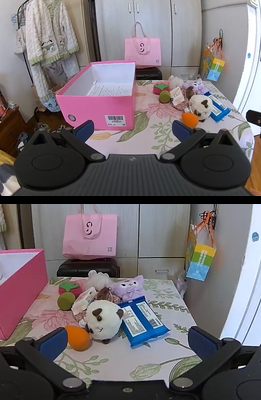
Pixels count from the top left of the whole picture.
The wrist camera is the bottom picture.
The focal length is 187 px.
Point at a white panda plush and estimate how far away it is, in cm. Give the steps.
Position in the image: (103, 318)
Endpoints: (93, 339), (110, 301)
Apparent size = √((110 − 93)² + (339 − 301)²) = 42 px
True size ≈ 7.7 cm
Distance from the camera = focal length × true size ÷ apparent size = 187 × 7.7 ÷ 42 = 34.3 cm
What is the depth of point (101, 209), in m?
1.085
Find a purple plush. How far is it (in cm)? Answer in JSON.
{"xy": [129, 288], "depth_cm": 47.2}
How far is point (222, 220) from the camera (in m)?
0.753
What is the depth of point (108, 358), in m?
0.311
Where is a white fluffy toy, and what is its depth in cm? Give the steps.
Position in the image: (97, 277)
Endpoints: (88, 279), (110, 285)
Apparent size = √((110 − 88)² + (285 − 279)²) = 23 px
True size ≈ 6.5 cm
Distance from the camera = focal length × true size ÷ apparent size = 187 × 6.5 ÷ 23 = 52.8 cm
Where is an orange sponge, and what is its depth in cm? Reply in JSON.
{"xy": [78, 337], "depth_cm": 31.0}
